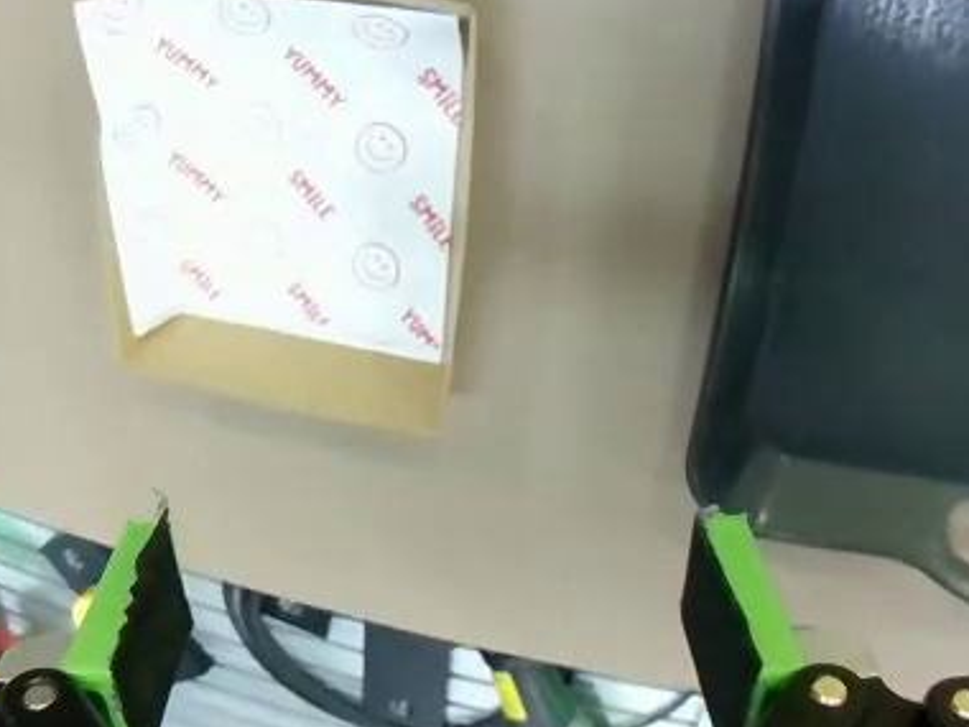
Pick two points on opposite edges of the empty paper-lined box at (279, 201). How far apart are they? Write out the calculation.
Real span ≈ 12.7 cm
Opposite edges: (105, 194), (466, 210)
Apparent span = √((466 − 105)² + (210 − 194)²) = 361 px
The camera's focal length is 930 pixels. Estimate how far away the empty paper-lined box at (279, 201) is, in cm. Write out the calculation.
Distance = focal length × real span / apparent span = 930 × 12.7 / 361 = 32.7 cm
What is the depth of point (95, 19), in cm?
28.3
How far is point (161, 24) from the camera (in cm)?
28.8
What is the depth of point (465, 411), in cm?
33.9
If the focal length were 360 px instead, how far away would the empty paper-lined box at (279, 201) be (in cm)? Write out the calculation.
Distance = focal length × real span / apparent span = 360 × 12.7 / 361 = 12.7 cm
